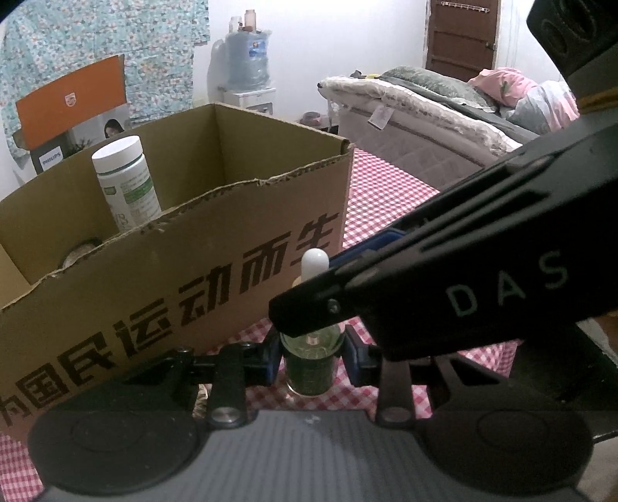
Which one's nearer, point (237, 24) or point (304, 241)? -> point (304, 241)
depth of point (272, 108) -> 159.2 centimetres
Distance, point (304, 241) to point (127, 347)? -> 12.4 centimetres
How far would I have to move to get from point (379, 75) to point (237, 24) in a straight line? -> 110.7 centimetres
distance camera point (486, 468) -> 3.6 centimetres
